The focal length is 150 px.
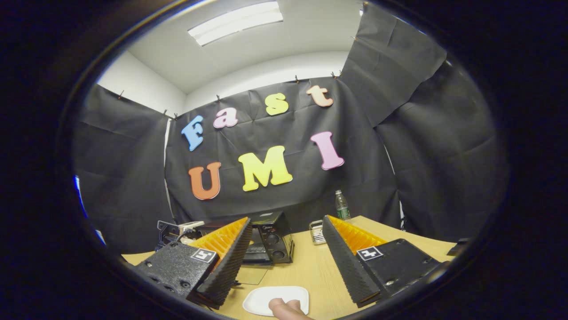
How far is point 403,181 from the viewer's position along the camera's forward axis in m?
0.691

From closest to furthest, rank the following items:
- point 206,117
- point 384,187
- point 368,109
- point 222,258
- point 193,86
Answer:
point 222,258 < point 384,187 < point 368,109 < point 206,117 < point 193,86

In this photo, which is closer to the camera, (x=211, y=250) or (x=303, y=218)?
(x=211, y=250)

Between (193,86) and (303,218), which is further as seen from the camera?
(193,86)

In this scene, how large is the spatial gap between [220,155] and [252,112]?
504 mm

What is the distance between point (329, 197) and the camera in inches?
34.87

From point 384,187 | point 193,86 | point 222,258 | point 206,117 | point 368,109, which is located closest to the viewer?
point 222,258

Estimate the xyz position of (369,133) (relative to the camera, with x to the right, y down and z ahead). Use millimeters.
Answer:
(644, -260, 929)

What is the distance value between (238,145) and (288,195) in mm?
572

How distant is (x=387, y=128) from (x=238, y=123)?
45.77 inches

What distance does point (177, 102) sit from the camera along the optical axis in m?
1.621

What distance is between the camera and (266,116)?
112.3cm

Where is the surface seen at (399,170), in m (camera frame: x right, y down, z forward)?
(0.769, 0.059, 0.732)

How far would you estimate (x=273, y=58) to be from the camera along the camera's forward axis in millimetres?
1836

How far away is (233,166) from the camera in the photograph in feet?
3.333

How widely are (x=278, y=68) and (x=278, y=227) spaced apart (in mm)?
2160

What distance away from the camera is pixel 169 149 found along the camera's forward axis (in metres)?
1.061

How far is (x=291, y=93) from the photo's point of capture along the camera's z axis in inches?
46.69

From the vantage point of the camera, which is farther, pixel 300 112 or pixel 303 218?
pixel 300 112

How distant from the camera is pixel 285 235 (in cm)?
43.6

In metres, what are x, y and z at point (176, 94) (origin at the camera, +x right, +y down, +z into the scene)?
(-1.839, -1.310, 1.599)

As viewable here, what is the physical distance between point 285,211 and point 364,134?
2.792 feet

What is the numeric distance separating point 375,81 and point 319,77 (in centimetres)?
68.1
